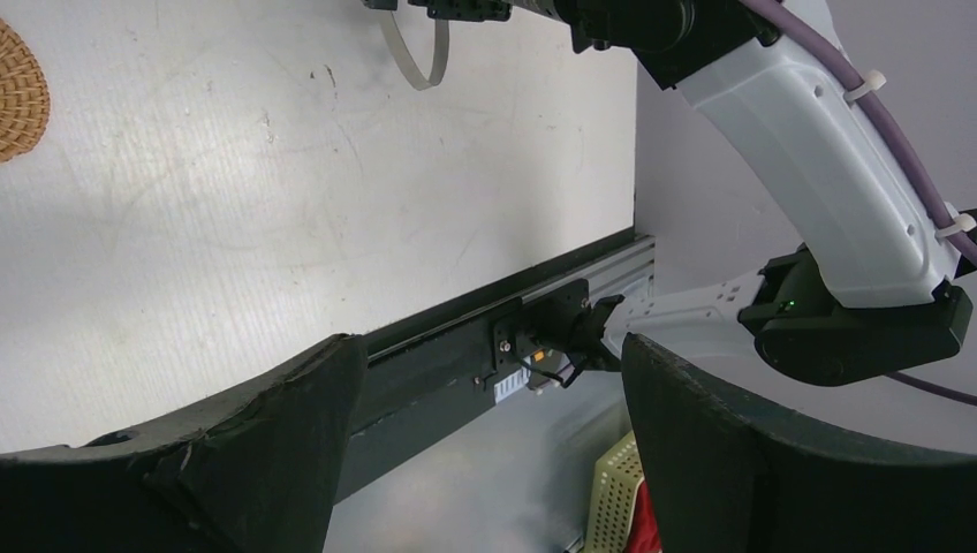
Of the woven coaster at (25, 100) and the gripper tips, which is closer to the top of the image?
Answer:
The woven coaster at (25, 100).
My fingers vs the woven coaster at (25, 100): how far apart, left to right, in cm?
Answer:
Left 27.0 centimetres.
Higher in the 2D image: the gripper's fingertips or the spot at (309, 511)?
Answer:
The gripper's fingertips.
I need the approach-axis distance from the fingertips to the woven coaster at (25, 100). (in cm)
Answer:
17.9 centimetres.
